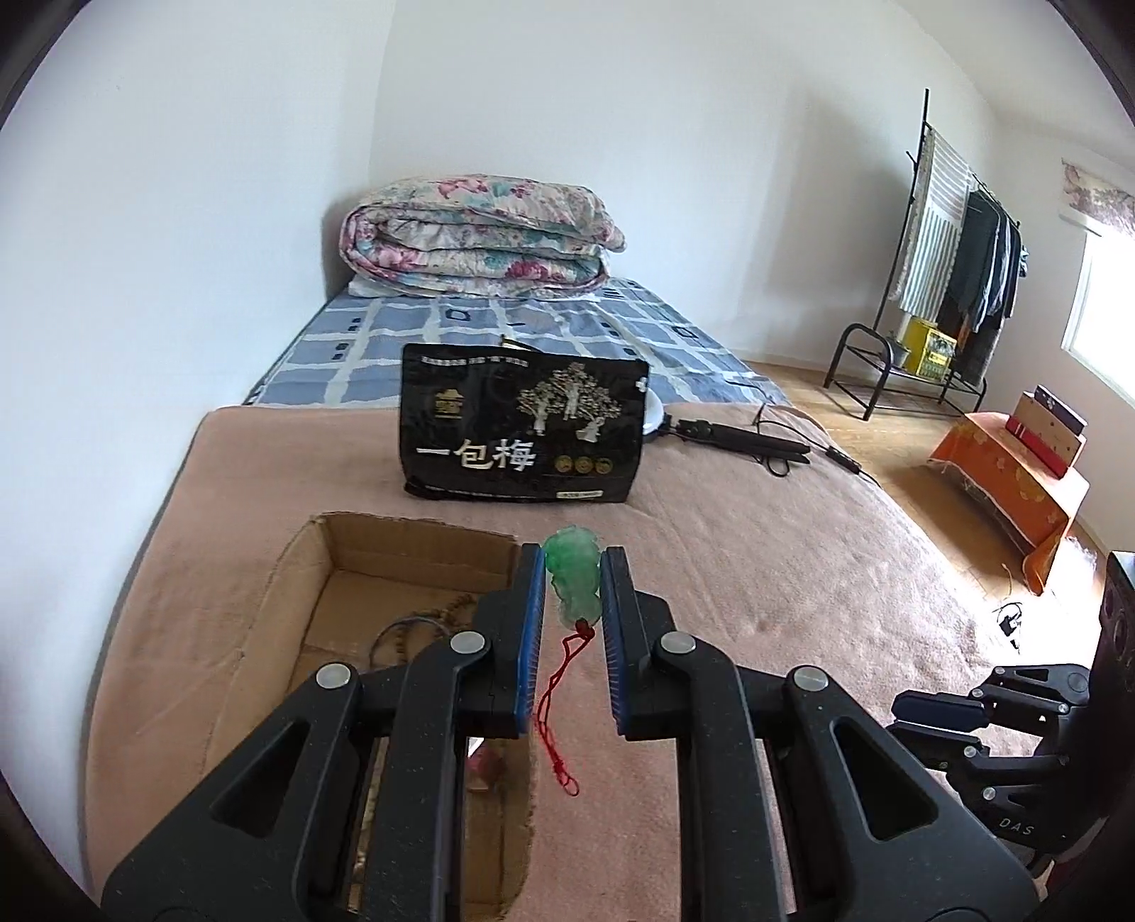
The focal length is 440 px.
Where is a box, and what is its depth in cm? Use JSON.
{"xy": [352, 574], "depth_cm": 31.7}
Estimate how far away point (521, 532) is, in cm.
40.5
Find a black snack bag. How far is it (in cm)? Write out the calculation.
Position in the image: (490, 420)
Endpoints: (400, 419), (641, 429)
Apparent size = √((641 - 400)² + (429 - 419)²) = 241 px
Real size ≈ 23.3 cm
Distance = focal length · real size / apparent size = 440 · 23.3 / 241 = 42.5 cm
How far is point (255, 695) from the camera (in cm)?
18.4
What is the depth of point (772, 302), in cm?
187.2
